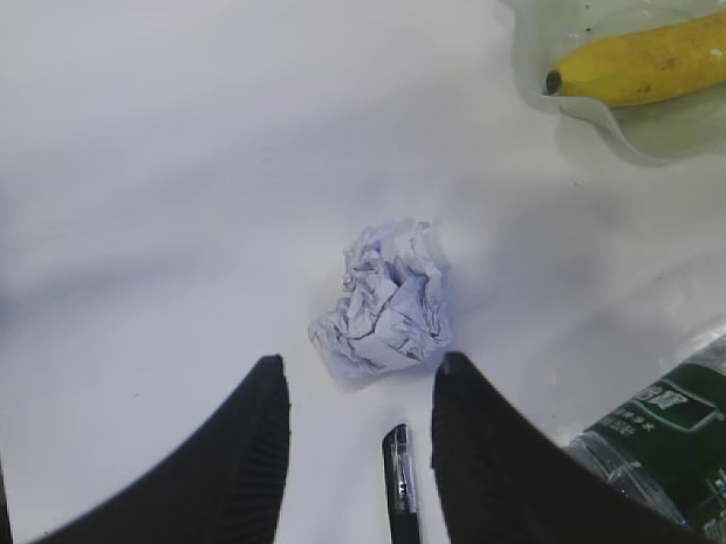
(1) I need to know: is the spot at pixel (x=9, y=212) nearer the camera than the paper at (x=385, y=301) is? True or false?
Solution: False.
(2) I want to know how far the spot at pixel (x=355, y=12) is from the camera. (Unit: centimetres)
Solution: Looks like 40 cm.
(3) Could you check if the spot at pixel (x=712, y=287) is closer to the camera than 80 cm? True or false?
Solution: True.
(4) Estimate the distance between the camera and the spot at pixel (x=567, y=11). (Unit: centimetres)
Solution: I'd estimate 38 cm.
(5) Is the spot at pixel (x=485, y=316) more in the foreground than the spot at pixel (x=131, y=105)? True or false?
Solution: True.
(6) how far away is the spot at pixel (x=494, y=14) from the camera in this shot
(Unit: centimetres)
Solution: 39 cm.
